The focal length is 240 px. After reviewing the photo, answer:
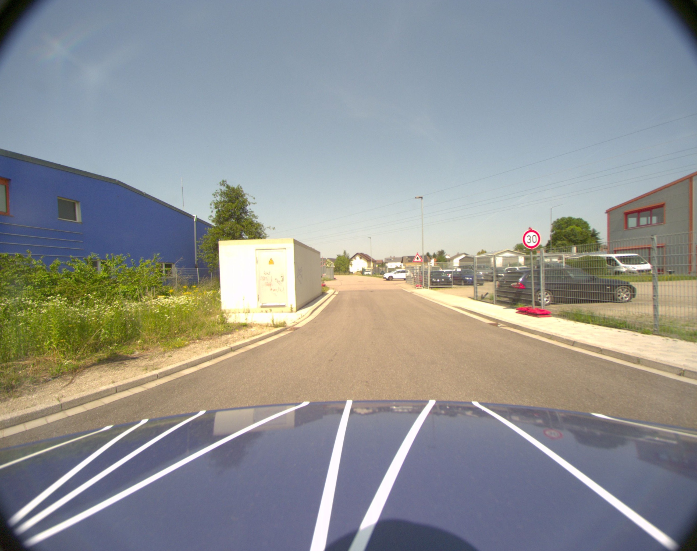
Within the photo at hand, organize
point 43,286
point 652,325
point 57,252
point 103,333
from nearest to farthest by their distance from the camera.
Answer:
point 103,333
point 652,325
point 43,286
point 57,252

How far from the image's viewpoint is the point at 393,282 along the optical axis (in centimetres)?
3000

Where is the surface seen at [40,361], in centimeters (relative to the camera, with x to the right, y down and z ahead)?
(-556, 150, 439)

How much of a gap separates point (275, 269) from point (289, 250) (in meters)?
0.94

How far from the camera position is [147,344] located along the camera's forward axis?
559 cm

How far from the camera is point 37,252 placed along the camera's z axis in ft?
38.5

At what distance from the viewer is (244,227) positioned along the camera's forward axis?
2190 cm

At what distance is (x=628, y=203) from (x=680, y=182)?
3650 mm

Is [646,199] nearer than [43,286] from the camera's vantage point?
No

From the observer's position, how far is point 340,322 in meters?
8.64

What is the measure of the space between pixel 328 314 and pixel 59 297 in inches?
364

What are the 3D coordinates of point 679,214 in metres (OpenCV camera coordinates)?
(24.77, -4.76, 18.40)

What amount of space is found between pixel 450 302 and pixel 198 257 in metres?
22.3

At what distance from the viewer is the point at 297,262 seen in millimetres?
10053

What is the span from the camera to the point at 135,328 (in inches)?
237

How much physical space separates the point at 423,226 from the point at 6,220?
23253mm

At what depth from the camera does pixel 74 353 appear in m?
4.68

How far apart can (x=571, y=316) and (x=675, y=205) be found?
900 inches

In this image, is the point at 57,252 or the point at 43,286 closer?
the point at 43,286

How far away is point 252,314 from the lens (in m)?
9.61

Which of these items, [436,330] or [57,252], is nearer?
[436,330]

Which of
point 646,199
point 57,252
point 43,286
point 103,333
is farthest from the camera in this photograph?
point 646,199

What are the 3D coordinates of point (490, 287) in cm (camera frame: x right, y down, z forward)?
(600, 38, 1043)
